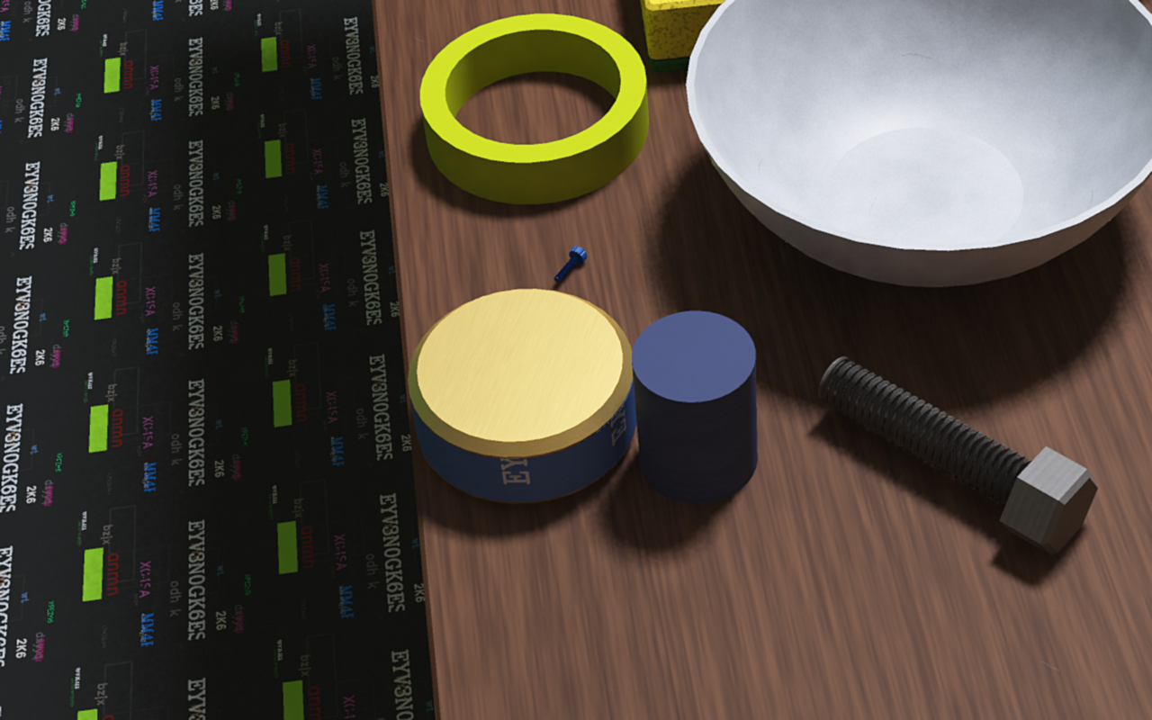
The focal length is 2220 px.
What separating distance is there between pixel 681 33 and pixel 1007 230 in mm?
174

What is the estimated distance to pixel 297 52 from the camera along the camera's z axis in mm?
2151

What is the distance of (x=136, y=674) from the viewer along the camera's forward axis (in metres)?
1.665

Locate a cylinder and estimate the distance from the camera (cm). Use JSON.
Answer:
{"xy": [696, 406], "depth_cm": 78.0}

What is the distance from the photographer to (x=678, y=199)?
36.66 inches

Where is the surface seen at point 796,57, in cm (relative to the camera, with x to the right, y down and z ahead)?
(9.4, -12.9, 94.1)

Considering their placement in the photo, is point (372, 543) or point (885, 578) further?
point (372, 543)

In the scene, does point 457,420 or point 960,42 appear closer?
point 457,420

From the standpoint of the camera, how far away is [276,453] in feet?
5.919

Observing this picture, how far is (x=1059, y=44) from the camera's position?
927 millimetres

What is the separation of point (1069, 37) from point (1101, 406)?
0.175 m

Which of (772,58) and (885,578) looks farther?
(772,58)

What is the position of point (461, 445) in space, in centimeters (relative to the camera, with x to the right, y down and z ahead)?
(-4.2, 3.1, 80.6)

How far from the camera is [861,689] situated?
76.0 centimetres

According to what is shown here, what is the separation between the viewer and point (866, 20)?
94.9cm

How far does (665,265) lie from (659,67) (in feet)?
0.398

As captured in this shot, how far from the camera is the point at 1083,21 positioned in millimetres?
918

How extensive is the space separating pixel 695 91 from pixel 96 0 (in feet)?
4.837
